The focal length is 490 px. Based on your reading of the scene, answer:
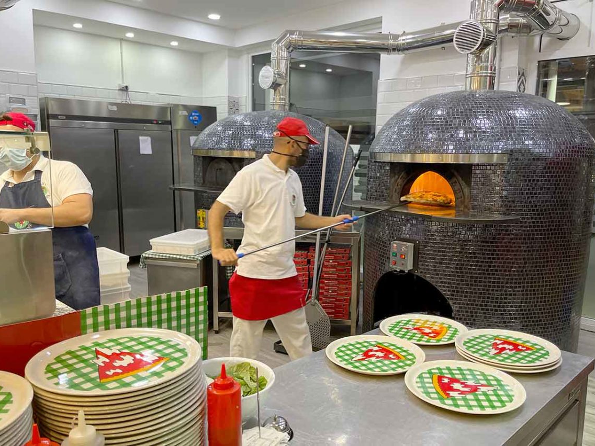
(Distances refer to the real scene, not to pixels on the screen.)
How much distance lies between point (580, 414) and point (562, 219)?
142 centimetres

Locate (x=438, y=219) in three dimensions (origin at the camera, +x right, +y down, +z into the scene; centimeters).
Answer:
(78, -2, 268)

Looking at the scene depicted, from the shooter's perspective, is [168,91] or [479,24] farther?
[168,91]

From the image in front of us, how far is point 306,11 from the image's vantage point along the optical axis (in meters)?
5.37

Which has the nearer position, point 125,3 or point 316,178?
point 316,178

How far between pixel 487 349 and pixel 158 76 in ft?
19.2

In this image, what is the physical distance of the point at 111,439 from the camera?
81cm

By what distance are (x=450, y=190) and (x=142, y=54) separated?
4509mm

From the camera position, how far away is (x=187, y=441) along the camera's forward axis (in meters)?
0.89

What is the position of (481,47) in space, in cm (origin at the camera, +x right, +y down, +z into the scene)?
(111, -106, 294)

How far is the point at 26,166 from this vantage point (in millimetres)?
1287

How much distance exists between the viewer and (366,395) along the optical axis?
131cm

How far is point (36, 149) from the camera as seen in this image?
1192 millimetres

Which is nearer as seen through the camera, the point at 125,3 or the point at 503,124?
the point at 503,124

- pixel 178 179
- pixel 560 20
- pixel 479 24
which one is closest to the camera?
pixel 479 24

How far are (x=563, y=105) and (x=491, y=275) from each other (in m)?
1.97

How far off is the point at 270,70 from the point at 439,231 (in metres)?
2.23

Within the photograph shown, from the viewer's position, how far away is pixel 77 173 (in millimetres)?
2300

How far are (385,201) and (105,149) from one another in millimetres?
3722

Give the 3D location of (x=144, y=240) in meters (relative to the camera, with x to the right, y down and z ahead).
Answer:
(-1.87, 0.22, 6.02)

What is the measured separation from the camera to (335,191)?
413 centimetres

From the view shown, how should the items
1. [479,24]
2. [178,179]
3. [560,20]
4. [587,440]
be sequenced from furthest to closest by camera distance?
1. [178,179]
2. [560,20]
3. [479,24]
4. [587,440]

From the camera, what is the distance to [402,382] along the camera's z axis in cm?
138
